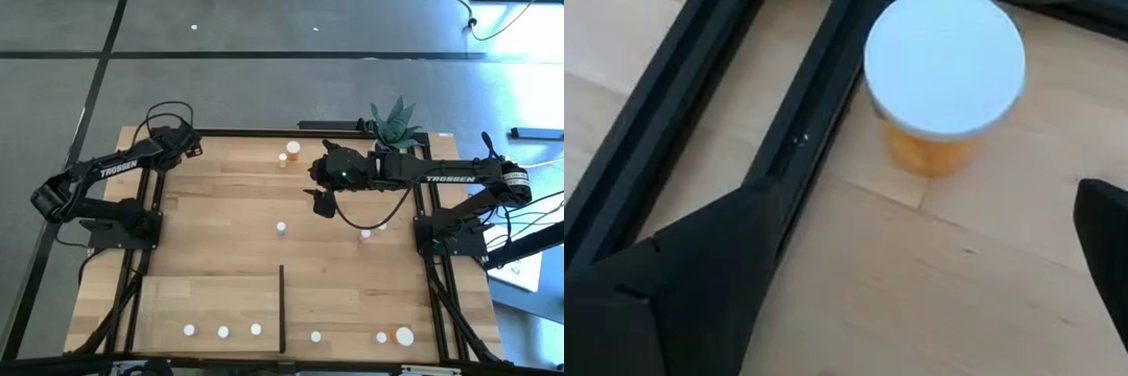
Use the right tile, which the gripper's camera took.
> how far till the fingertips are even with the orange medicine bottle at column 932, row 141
~3.4 cm
